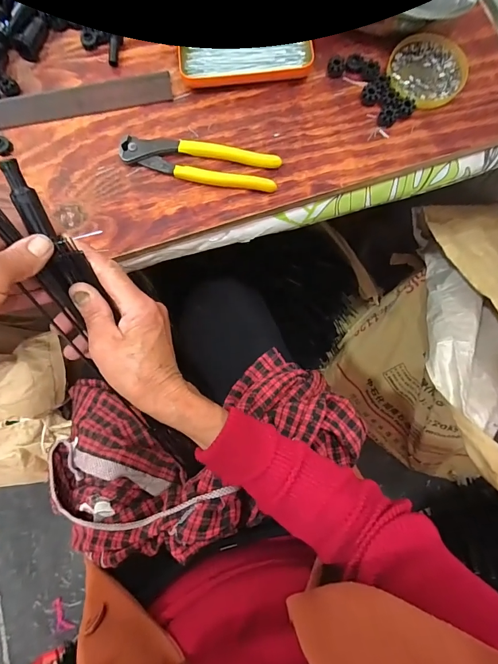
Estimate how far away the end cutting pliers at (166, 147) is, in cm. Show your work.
Opposite edges: (120, 143), (277, 168)
Real span across the view ≈ 16.6 cm
Span in the image = √((277 − 120)² + (168 − 143)²) = 159 px
Focal length ≈ 360 px
Depth = focal length × real span ÷ span in the image = 360 × 16.6 ÷ 159 = 37.6 cm
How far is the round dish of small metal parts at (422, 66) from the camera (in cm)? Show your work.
Opposite edges: (386, 71), (468, 71)
Real span across the view ≈ 9.2 cm
Span in the image = 468 − 386 = 82 px
Depth = focal length × real span ÷ span in the image = 360 × 9.2 ÷ 82 = 40.4 cm
